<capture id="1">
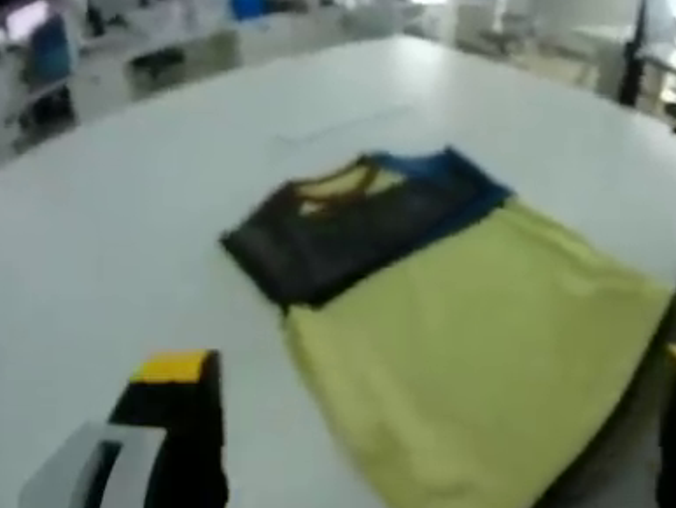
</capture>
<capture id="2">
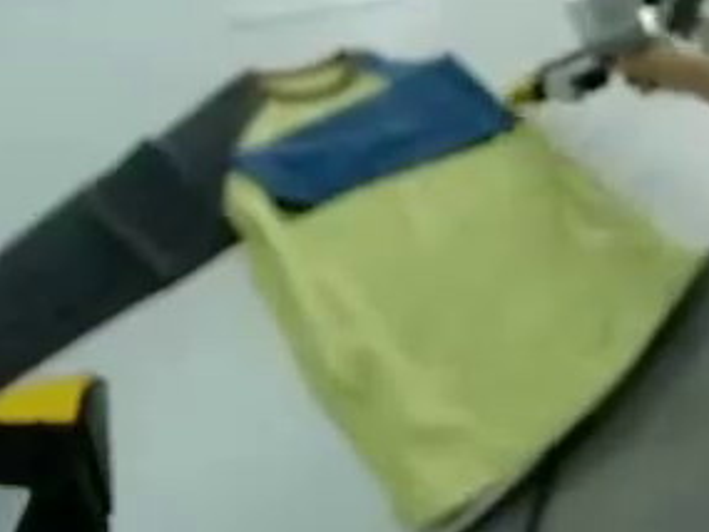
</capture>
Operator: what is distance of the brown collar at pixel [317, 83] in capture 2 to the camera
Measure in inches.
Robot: 21.0 inches
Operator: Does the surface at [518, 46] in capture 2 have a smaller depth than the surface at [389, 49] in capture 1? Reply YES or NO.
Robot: YES
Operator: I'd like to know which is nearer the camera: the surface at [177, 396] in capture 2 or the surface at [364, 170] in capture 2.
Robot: The surface at [177, 396] in capture 2
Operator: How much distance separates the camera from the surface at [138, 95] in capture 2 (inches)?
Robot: 19.3 inches
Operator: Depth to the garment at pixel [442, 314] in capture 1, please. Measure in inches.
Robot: 12.6 inches
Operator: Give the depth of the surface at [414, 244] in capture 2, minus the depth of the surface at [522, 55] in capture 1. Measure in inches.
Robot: -107.7 inches
